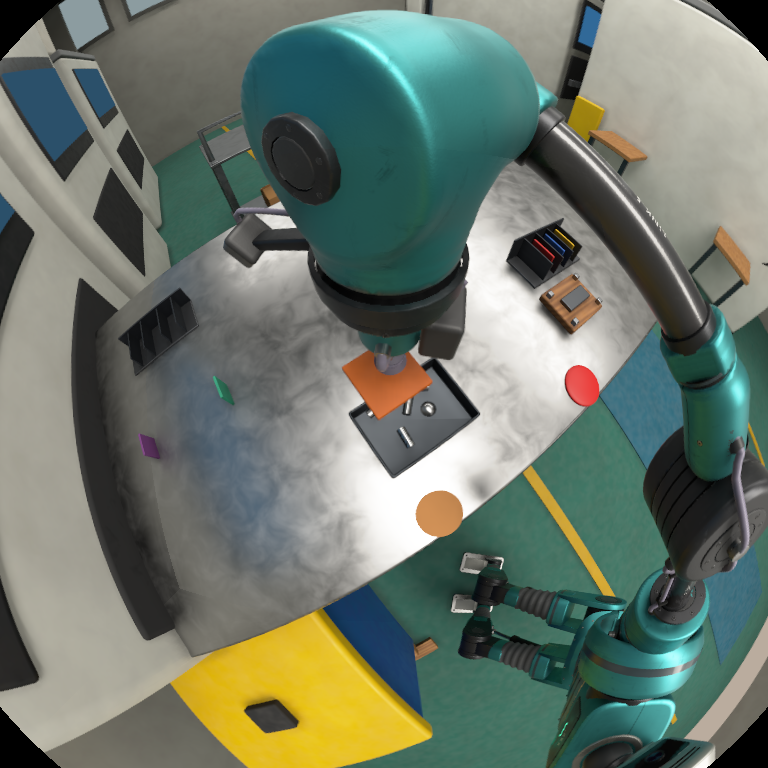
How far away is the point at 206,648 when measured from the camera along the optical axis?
1.195 feet

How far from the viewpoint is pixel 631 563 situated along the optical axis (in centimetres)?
104.7

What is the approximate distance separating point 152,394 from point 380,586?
1160mm

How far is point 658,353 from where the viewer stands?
145.5cm

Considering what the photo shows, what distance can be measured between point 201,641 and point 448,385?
2.375 ft

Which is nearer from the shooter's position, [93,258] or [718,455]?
[718,455]

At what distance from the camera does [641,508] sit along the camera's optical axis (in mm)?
1150

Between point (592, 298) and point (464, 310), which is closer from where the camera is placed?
point (464, 310)

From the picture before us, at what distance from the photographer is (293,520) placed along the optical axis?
467mm

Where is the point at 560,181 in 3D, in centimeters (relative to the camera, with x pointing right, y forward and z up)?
(6.7, 8.3, 7.7)

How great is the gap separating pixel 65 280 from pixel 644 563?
9.389 feet

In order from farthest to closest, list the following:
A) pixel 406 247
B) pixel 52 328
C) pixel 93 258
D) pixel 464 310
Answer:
pixel 93 258 > pixel 52 328 > pixel 464 310 > pixel 406 247

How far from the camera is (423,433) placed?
51.0 cm

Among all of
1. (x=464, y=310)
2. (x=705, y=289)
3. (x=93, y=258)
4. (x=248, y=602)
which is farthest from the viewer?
(x=705, y=289)

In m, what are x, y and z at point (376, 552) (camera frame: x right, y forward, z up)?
(-0.012, 0.446, -0.278)

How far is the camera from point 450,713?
835mm

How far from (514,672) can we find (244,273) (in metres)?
1.99

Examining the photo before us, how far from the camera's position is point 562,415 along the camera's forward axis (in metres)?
0.51

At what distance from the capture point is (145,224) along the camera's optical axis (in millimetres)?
1509

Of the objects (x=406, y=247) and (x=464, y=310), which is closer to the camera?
(x=406, y=247)

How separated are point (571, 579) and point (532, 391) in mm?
1263

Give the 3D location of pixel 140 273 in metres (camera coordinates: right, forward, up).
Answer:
(-1.315, 1.184, 0.597)

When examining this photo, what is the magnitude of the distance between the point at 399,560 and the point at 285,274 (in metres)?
0.64
